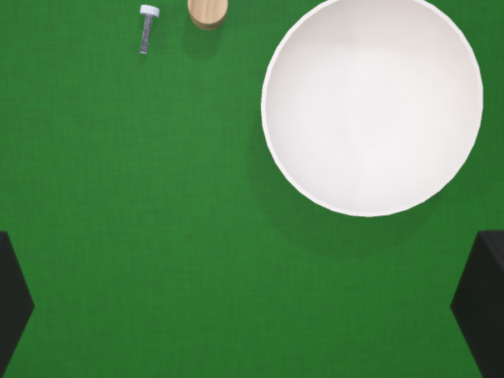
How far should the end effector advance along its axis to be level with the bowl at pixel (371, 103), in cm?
29.1 centimeters

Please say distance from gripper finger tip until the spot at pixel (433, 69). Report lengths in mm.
340 millimeters

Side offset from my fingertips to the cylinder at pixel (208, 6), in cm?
2.4 centimeters to the left

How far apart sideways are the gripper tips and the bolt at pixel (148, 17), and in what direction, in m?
0.071 meters to the left

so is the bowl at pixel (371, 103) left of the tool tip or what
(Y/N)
N

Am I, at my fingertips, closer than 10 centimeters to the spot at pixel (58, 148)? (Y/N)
N

